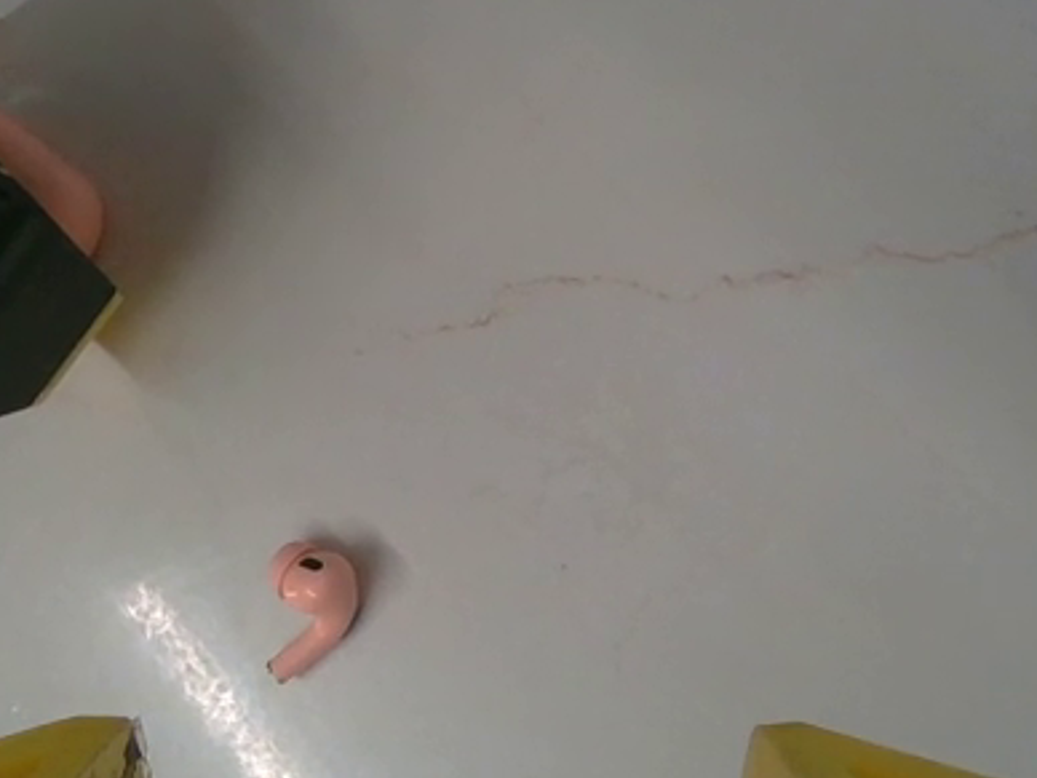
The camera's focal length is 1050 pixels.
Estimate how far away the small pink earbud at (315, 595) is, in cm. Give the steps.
Actual size ≈ 2.8 cm
Endpoints: (312, 666), (318, 545)
Apparent size = √((318 − 312)² + (666 − 545)²) = 121 px
Depth = focal length × actual size / apparent size = 1050 × 2.8 / 121 = 24.3 cm
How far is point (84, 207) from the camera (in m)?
0.267
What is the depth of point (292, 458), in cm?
24.5
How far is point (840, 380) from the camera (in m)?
0.201
